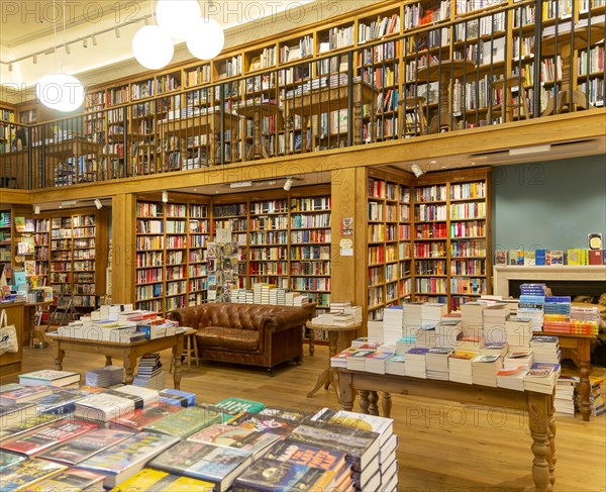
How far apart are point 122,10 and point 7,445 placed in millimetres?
10104

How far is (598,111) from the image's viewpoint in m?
4.05

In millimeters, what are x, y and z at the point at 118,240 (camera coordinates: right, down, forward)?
(-2978, -82, 7613)

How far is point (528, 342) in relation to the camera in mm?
3012

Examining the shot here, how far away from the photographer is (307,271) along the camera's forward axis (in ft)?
25.3

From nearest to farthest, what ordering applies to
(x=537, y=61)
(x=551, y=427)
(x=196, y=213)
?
(x=551, y=427) → (x=537, y=61) → (x=196, y=213)

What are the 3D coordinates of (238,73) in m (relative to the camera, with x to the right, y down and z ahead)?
(-1.16, -3.13, 8.53)

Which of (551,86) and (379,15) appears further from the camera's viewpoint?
(379,15)

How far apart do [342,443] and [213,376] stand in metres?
4.46

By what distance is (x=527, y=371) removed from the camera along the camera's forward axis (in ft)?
8.84

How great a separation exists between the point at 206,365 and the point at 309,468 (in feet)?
17.0

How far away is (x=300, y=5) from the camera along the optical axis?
780 cm

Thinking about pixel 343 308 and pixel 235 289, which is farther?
pixel 235 289

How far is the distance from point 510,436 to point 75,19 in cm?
1100

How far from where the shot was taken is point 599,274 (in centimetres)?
574

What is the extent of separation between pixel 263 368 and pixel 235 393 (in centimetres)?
106

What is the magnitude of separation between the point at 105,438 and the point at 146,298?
6975mm

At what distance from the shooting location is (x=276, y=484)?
1183 mm

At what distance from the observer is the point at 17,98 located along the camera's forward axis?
457 inches

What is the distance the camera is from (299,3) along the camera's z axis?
310 inches

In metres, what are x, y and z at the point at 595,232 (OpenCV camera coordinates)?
(3.72, -0.17, 6.00)

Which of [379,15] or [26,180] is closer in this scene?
[379,15]

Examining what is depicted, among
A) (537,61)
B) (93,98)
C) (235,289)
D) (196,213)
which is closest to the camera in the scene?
(537,61)
